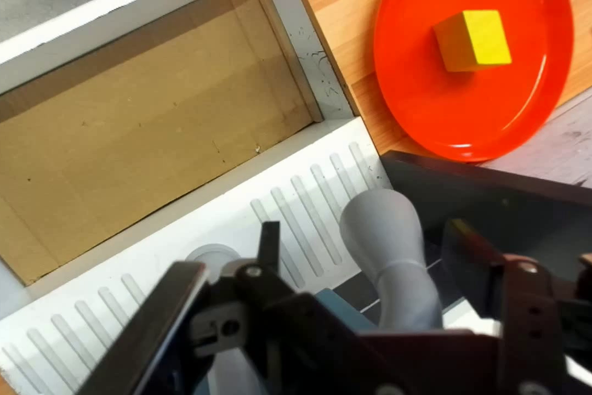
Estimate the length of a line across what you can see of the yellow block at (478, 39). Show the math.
Real span ≈ 4.7 cm
Edges: (439, 50), (504, 32)
Apparent span = √((504 - 439)² + (50 - 32)²) = 67 px
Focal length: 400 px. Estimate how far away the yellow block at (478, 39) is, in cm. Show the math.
Depth = focal length · real span / apparent span = 400 · 4.7 / 67 = 28.1 cm
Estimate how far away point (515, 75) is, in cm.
33.2
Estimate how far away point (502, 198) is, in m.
0.20
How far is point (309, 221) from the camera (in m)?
0.33
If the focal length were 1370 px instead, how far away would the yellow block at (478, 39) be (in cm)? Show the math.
Depth = focal length · real span / apparent span = 1370 · 4.7 / 67 = 96.1 cm
